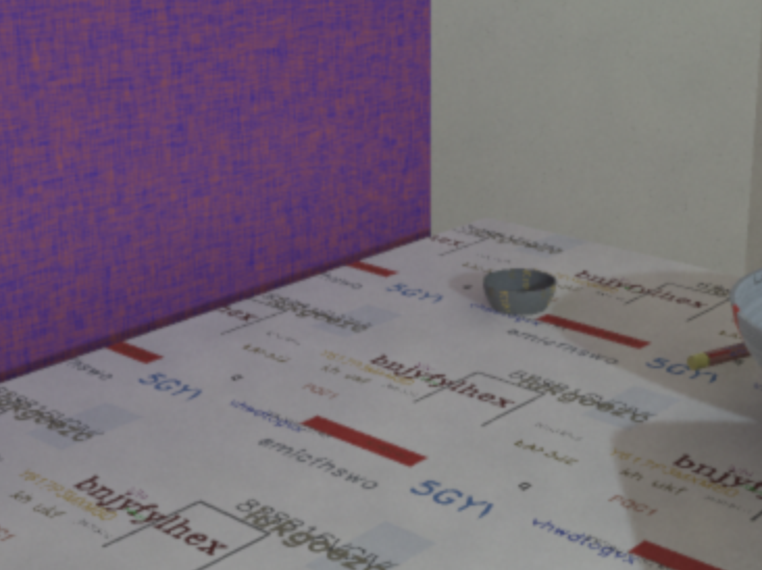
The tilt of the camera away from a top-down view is 71°.
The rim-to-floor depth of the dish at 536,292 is 14 millimeters.
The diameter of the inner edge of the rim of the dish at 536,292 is 49 millimeters.
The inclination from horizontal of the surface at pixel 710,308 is 0°.
